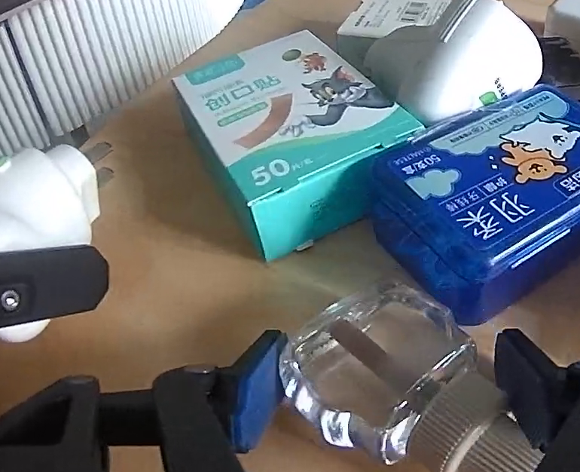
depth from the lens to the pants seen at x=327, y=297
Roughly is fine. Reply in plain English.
I can't spot any pants.
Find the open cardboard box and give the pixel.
I can't spot any open cardboard box.
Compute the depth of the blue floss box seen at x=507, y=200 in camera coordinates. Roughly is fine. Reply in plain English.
The estimated depth of the blue floss box seen at x=507, y=200 from the camera is 15 cm.
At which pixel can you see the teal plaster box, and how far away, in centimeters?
x=288, y=139, 19 cm
